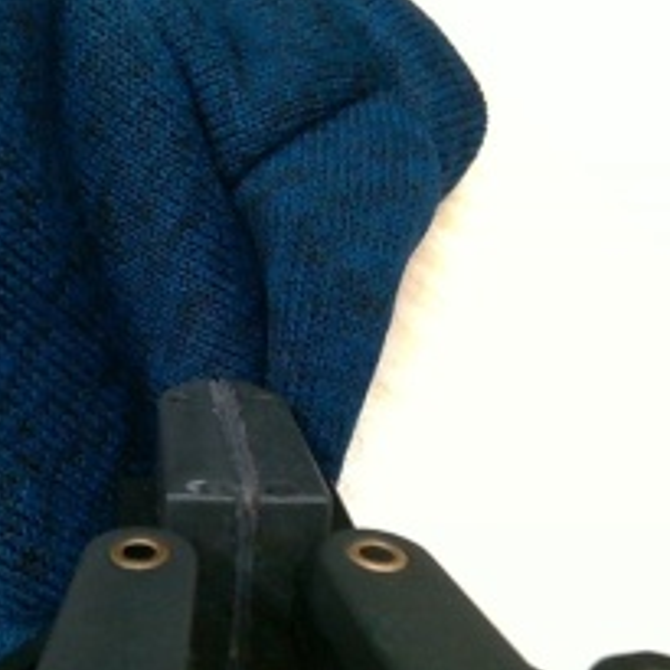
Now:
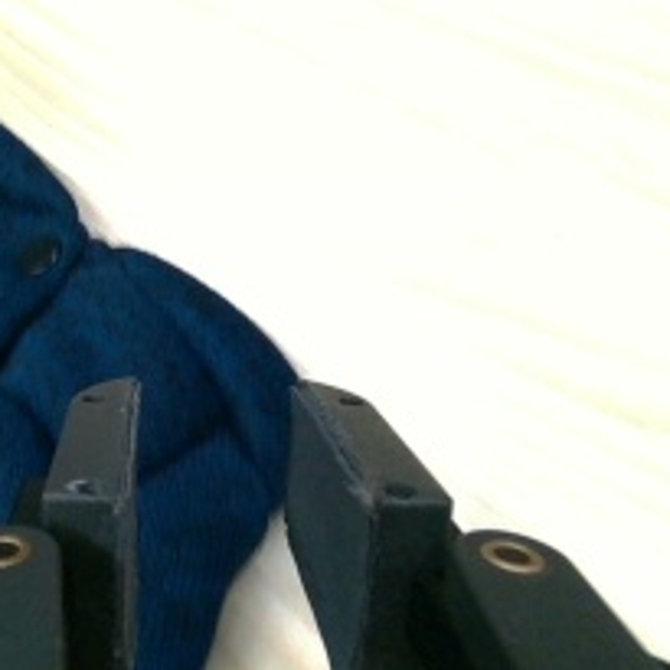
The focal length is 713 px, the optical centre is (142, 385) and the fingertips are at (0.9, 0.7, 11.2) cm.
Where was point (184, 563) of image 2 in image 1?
[360, 231]
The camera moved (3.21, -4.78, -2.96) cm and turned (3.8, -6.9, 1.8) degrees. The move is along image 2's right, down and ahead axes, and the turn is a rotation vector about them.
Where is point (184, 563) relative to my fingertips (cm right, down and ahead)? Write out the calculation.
In image 1: (360, 231)
Lens distortion: small
With the camera's turn undone = (360, 231) rotated by (-3.8, 6.9, -1.8) degrees = (450, 266)
Disparity in y = 266 − 563 = -297 px
Pixels from centre = 266 − 385 = -119 px
Depth = (focal length × move down − pixels from centre × move ahead) ÷ disparity = (713 × (-4.78) − (-119) × (-2.96)) ÷ (-297) = (-3408.14 − 352.24) ÷ (-297) = -3760.38 ÷ (-297) = 12.7 cm
Right of the camera = (x − centre x) × depth ÷ focal length = (184 − 142) × 12.7 ÷ 713 = 0.7 cm
Down from the camera = (y − centre y) × depth ÷ focal length = (563 − 385) × 12.7 ÷ 713 = 3.2 cm
From the fingertips = (right, down, depth) − fingertips = (0.7, 3.2, 12.7) − (0.9, 0.7, 11.2) = (-0.2, 2.5, 1.5) cm
Between the fingers? no
